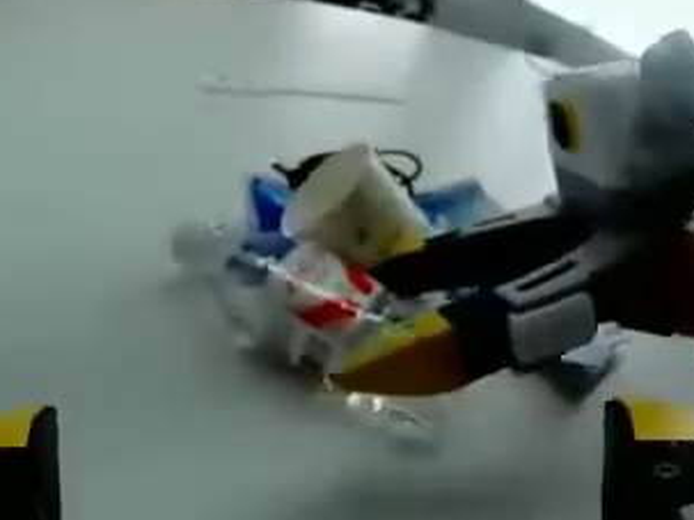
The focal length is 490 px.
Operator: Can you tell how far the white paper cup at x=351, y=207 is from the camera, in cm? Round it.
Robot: Approx. 25 centimeters
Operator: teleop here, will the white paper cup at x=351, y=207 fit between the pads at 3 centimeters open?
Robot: No
